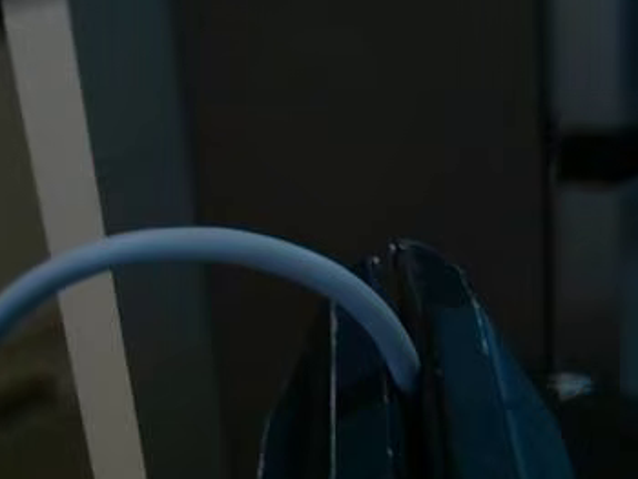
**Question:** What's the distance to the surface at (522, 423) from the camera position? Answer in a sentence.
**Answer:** The scene depth at the surface at (522, 423) is 2.9 inches.

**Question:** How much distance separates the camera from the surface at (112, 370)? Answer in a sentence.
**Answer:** The photo places the surface at (112, 370) at a depth of 34.6 inches.

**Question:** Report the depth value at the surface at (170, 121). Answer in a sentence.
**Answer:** The range from the camera to the surface at (170, 121) is 35.6 inches.

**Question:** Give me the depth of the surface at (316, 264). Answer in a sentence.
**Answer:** The camera is separated from the surface at (316, 264) by 3.3 inches.

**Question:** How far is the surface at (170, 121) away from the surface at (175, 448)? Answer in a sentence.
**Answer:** The vector from the surface at (170, 121) to the surface at (175, 448) has a length of 16.3 inches.

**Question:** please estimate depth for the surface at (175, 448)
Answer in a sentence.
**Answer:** Seen from the camera, the surface at (175, 448) lies at a depth of 38.1 inches.

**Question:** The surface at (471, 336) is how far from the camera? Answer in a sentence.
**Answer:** The surface at (471, 336) has a depth from the camera of 3.2 inches.

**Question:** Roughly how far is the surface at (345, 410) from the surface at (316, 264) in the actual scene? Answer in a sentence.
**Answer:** In the real scene, the surface at (345, 410) and the surface at (316, 264) are separated by 0.7 inches, point to point.

